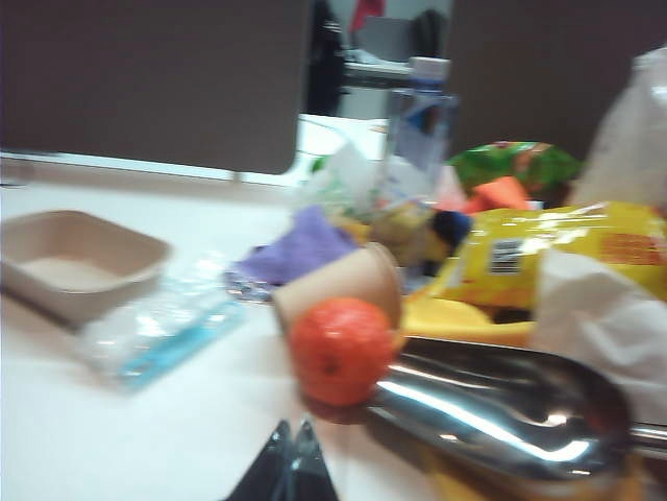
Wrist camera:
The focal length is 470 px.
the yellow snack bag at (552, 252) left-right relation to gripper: right
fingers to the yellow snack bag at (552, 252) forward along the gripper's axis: 27 centimeters
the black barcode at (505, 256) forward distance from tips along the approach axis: 30 centimeters
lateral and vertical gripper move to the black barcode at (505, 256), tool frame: 15 centimeters right and 12 centimeters down
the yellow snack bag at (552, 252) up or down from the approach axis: down
